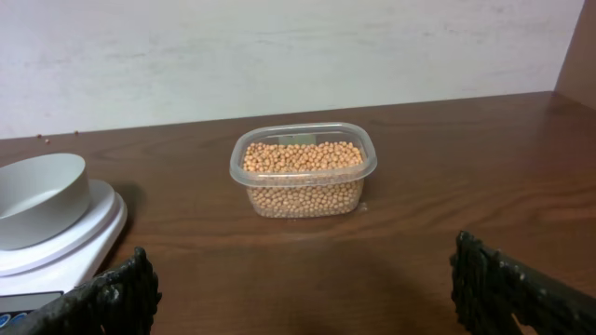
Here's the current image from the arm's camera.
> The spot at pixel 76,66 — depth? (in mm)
547 mm.
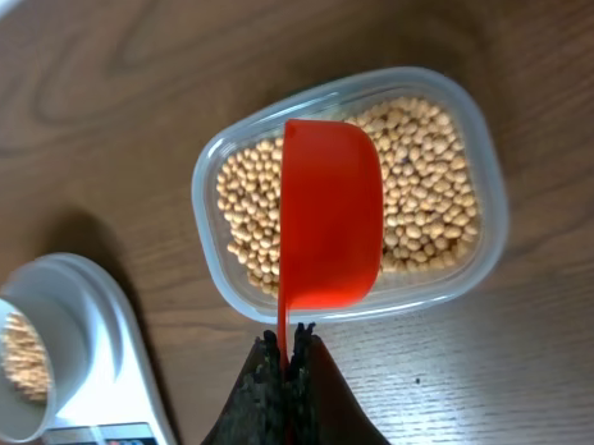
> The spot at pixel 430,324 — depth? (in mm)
275 mm.
